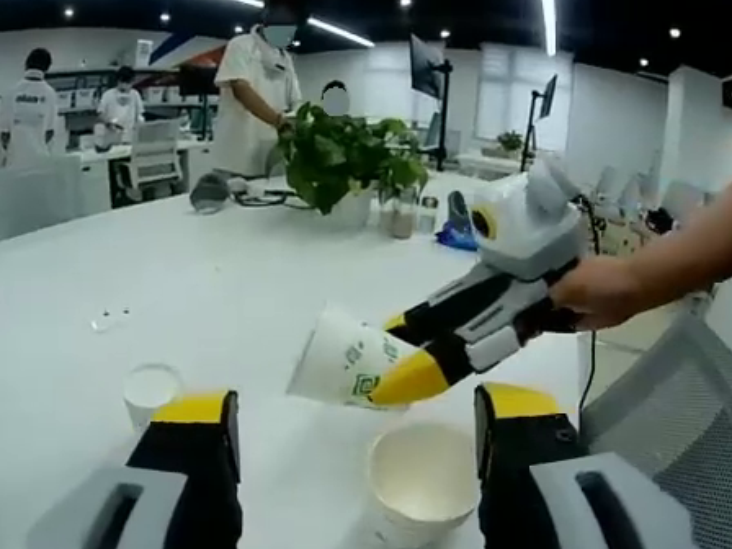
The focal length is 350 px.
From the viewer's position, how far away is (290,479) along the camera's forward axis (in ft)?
0.853

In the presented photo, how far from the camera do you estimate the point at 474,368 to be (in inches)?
8.29

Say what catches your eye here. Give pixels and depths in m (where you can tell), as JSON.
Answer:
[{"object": "printed cup", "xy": [343, 358], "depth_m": 0.217}, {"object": "upright paper cup", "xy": [422, 482], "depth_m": 0.176}, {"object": "potted plant", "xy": [343, 157], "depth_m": 0.714}, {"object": "white table", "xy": [36, 329]}]

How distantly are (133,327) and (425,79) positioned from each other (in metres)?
2.173

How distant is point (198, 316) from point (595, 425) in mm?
543

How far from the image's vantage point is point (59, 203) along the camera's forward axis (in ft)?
2.251

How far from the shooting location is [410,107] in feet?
16.962

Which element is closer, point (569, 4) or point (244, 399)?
point (244, 399)

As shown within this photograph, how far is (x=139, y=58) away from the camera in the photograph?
349.4 cm

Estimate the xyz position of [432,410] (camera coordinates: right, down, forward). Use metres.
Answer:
(0.072, 0.150, 0.353)

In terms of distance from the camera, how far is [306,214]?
0.970 m

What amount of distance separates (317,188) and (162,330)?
1.616 feet

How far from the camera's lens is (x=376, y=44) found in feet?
16.860

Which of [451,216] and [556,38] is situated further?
[556,38]

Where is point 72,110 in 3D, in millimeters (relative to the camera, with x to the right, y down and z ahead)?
(-3827, -1972, 2872)

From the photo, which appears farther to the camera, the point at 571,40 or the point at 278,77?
the point at 571,40

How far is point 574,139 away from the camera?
14.495ft

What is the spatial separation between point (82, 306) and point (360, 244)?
23.37 inches
